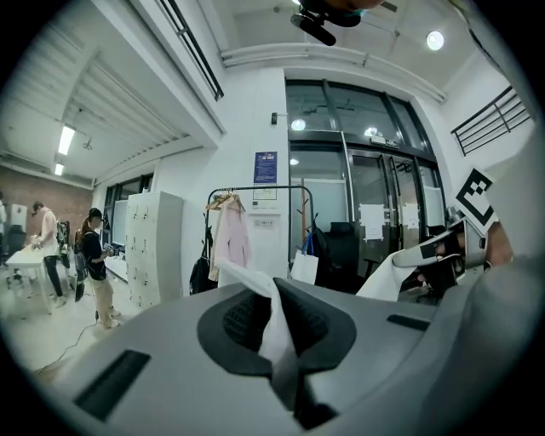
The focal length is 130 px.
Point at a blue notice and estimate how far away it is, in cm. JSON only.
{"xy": [266, 170], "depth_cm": 161.1}
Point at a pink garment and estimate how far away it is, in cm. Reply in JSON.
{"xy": [232, 244], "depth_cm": 103.4}
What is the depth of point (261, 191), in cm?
158.9
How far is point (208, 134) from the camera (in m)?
1.457
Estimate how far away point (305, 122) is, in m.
2.132
